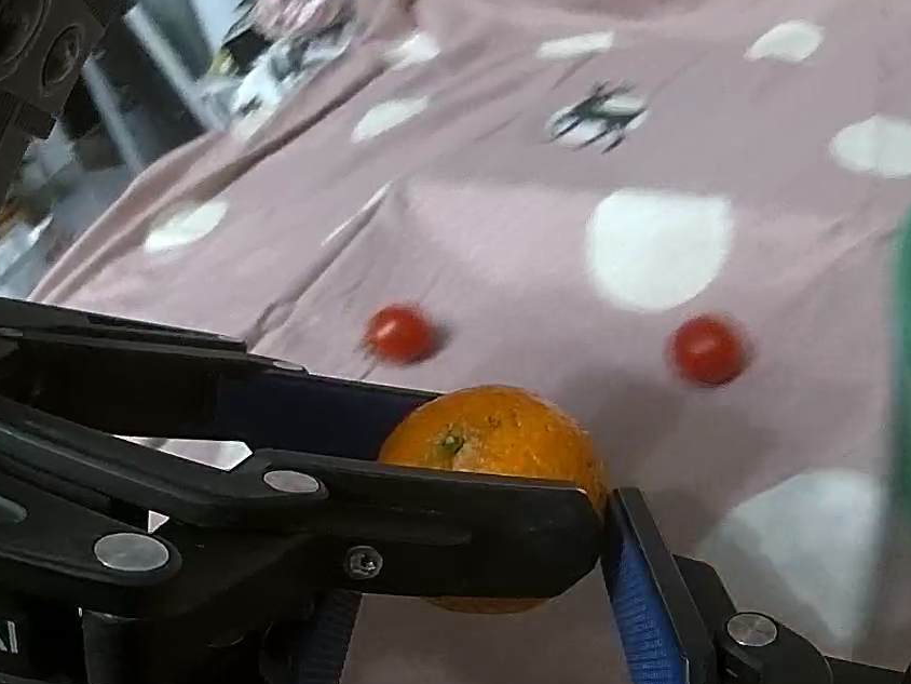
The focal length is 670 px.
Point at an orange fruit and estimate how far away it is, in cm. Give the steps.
Pixel: (474, 429)
Endpoints: (409, 416), (600, 460)
Size in pixels = √((600 − 409)² + (460 − 416)²) = 196 px
Real size ≈ 3.4 cm
Distance from the camera = focal length × real size / size in pixels = 670 × 3.4 / 196 = 11.6 cm
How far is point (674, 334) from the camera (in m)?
0.276
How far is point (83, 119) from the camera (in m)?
2.183
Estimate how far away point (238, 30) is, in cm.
80.4
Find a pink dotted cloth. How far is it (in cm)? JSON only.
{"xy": [641, 88], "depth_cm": 47.1}
